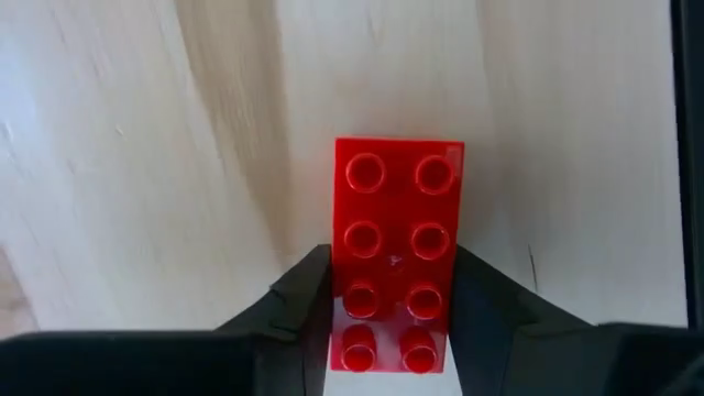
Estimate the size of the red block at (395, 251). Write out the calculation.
Actual span ≈ 6.0 cm
Edges: (391, 371), (400, 140)
Span in the image = √((400 - 391)² + (371 - 140)²) = 231 px
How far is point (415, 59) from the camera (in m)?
0.107
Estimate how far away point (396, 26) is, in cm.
10.5
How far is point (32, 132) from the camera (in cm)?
11.3
